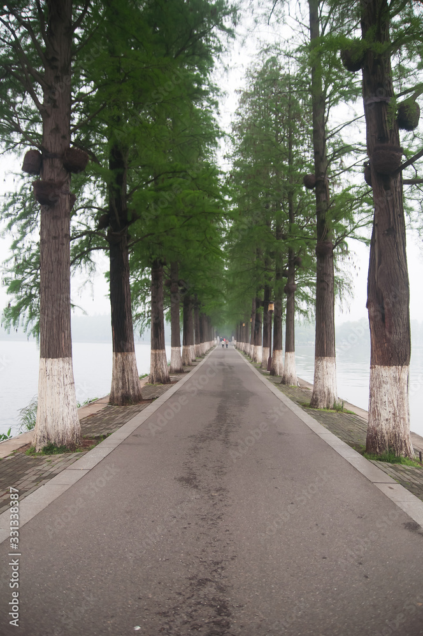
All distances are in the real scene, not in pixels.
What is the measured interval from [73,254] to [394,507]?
11869 millimetres

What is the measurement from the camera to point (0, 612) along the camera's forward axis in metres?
2.93

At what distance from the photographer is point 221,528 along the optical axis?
420cm

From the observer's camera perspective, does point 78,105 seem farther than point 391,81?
Yes

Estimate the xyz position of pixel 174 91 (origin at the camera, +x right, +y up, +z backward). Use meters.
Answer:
(-0.80, 4.92, -9.66)

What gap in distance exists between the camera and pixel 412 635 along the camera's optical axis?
9.00 ft

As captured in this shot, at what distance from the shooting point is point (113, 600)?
3045 millimetres

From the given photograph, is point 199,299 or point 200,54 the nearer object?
point 200,54

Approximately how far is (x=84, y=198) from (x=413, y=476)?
11.3 meters

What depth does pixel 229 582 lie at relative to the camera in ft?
10.8

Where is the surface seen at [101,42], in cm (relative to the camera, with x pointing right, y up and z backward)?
(-220, 551, -888)

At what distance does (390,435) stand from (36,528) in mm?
5371

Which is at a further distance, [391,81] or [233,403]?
[233,403]

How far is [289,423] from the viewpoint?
9742 millimetres

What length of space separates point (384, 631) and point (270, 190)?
56.9 feet

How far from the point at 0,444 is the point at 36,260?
615 cm

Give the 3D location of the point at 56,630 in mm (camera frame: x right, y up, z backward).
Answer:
(-961, -1940, -2752)

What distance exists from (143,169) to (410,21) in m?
7.85

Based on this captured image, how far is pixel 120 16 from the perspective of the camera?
29.0 ft

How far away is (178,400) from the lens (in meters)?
12.9

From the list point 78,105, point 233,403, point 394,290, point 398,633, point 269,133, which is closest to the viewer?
point 398,633

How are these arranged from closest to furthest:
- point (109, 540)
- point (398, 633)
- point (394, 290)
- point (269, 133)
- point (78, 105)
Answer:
point (398, 633), point (109, 540), point (394, 290), point (78, 105), point (269, 133)

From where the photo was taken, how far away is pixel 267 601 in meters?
3.04
